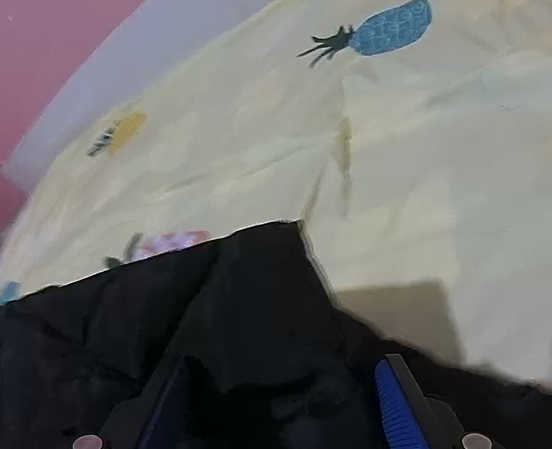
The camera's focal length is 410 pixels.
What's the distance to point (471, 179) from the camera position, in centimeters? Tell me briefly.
The range from the camera to point (471, 179) is 23.7 centimeters.
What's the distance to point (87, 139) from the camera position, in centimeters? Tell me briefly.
The range from the camera to point (87, 139) is 86.8 centimeters.
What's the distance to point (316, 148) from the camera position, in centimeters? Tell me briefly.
The range from the camera to point (316, 148) is 35.7 centimeters.
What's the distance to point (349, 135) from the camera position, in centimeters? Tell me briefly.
The range from the camera to point (349, 135) is 34.1 centimeters.
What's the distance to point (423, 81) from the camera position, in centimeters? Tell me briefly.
The range from the camera to point (423, 81) is 32.6 centimeters.
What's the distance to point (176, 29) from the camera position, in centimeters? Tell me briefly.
The range from the camera to point (176, 29) is 69.1 centimeters.
